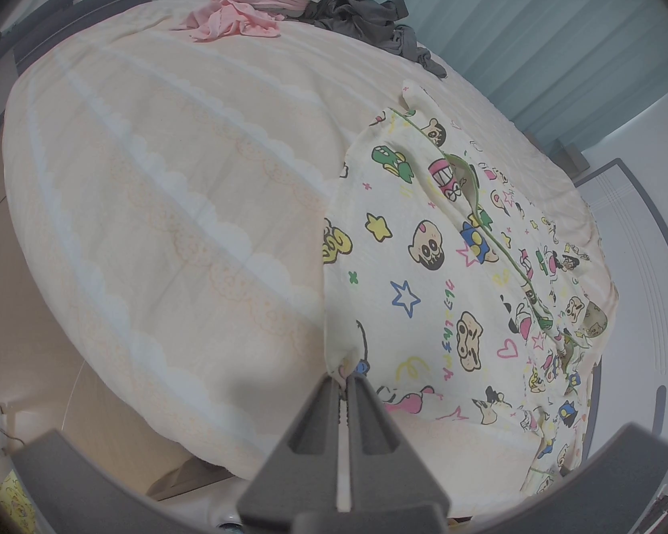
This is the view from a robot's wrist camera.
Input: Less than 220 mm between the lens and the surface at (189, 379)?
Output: Yes
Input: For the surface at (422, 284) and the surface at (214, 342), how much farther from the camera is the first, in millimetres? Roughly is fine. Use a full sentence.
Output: Behind the surface at (214, 342), at a greater camera distance, sits the surface at (422, 284), by 38 mm.
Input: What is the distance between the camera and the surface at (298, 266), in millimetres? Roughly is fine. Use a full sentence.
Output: From the viewpoint of this photo, the surface at (298, 266) is 120 mm away.
